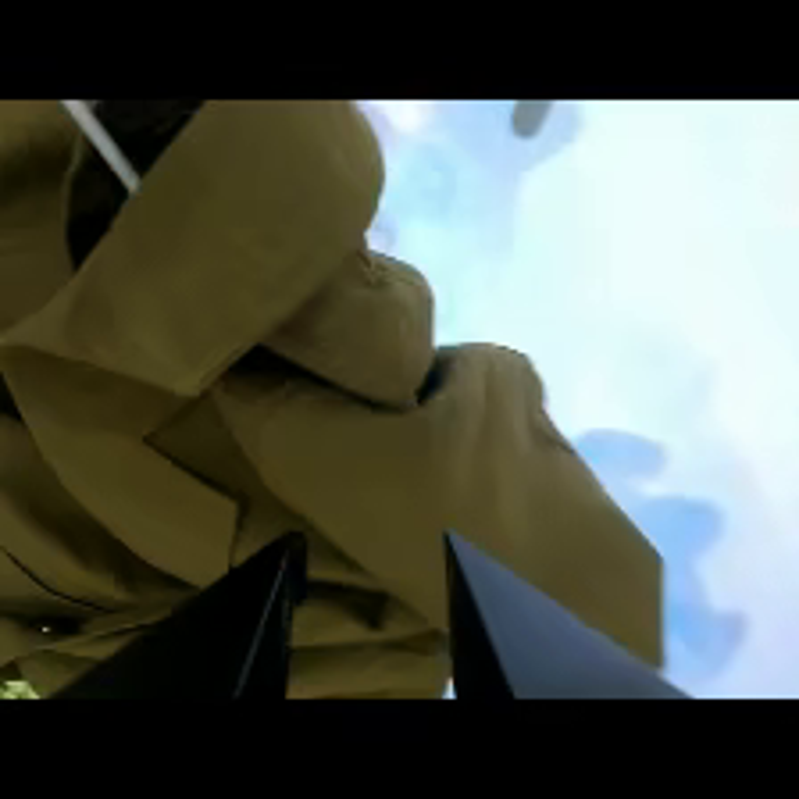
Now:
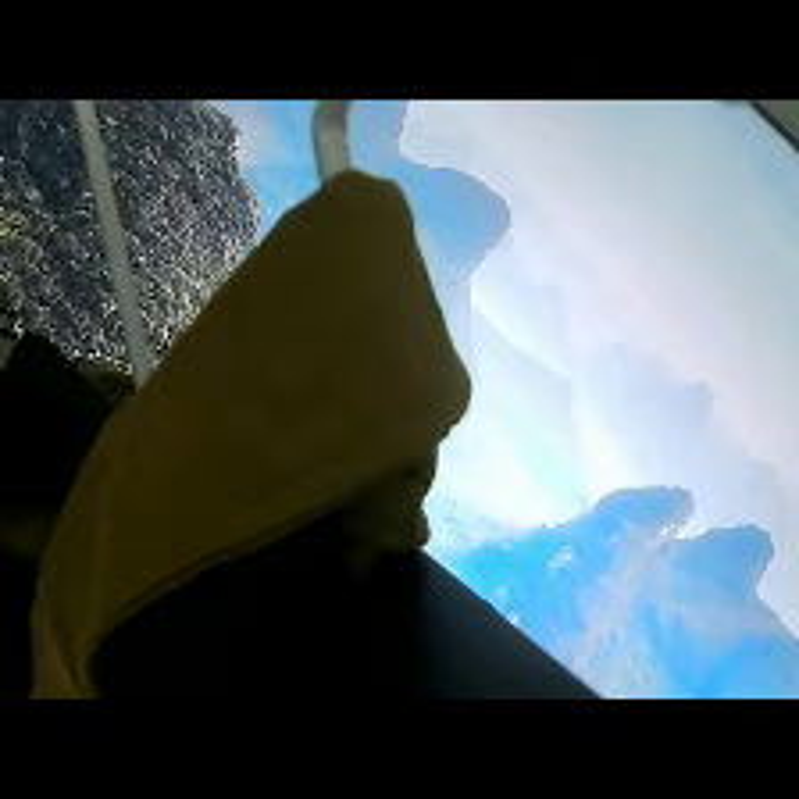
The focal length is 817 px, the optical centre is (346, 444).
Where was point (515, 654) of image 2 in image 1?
on the gripper
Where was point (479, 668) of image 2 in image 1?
on the gripper
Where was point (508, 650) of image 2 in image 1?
on the gripper
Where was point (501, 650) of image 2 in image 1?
on the gripper
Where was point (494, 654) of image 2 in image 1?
on the gripper
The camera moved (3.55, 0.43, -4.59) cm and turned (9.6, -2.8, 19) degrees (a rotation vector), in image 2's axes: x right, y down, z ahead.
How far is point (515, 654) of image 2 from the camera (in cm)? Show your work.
Match in image 1: it moves with the camera, so can't triangulate
Estimated depth ≈ 12.0 cm
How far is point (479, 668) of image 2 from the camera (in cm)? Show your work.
Match in image 1: it moves with the camera, so can't triangulate
Estimated depth ≈ 11.0 cm
